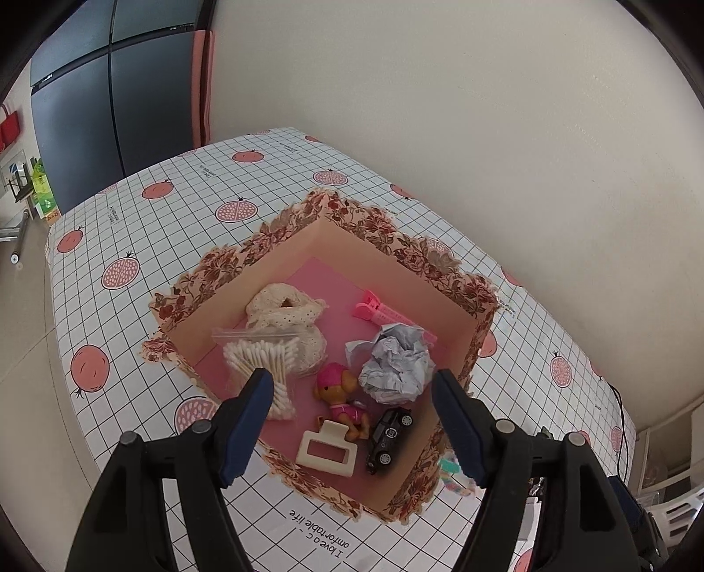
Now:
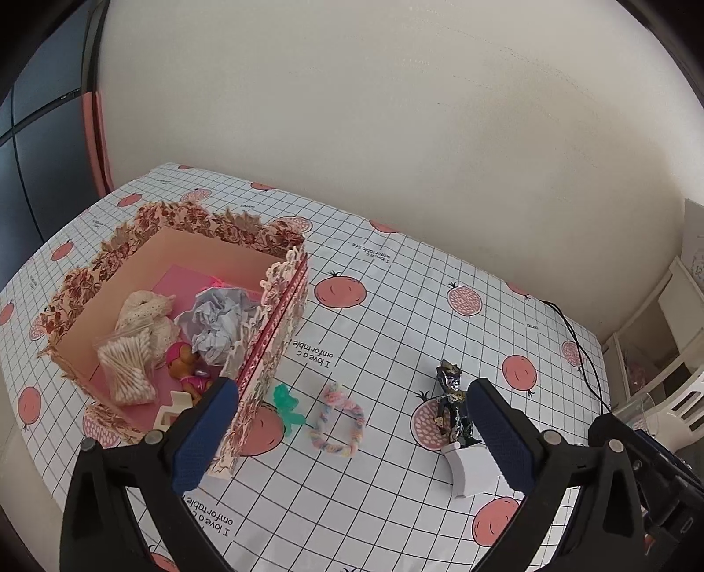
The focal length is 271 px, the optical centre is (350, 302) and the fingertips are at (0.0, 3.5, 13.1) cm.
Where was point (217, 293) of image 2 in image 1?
[405, 332]
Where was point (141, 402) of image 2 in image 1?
[274, 419]
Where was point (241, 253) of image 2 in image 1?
[411, 281]
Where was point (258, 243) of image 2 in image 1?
[441, 282]
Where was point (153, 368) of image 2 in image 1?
[294, 383]
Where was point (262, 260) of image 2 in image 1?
[437, 298]
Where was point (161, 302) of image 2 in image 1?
[316, 310]
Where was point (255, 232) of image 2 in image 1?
[445, 272]
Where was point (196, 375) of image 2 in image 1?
[352, 405]
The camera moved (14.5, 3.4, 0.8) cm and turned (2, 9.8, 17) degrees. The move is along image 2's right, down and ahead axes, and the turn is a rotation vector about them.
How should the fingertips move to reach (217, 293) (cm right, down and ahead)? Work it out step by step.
Same point in image 1: (405, 332)
Lens distortion: too large to triangulate
Depth by eye ≈ 24.4 cm
Right of the camera ≈ -13.1 cm
Down from the camera ≈ -0.9 cm
Offset = (right, down, depth) − fingertips = (-13.1, -0.9, 24.4) − (0.0, 3.5, 13.1) = (-13.1, -4.4, 11.3) cm
Between the fingers? no
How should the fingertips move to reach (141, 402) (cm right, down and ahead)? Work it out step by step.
Same point in image 1: (274, 419)
Lens distortion: too large to triangulate
Depth by eye ≈ 20.4 cm
Right of the camera ≈ -21.6 cm
Down from the camera ≈ 10.3 cm
Offset = (right, down, depth) − fingertips = (-21.6, 10.3, 20.4) − (0.0, 3.5, 13.1) = (-21.6, 6.8, 7.3) cm
Between the fingers? no
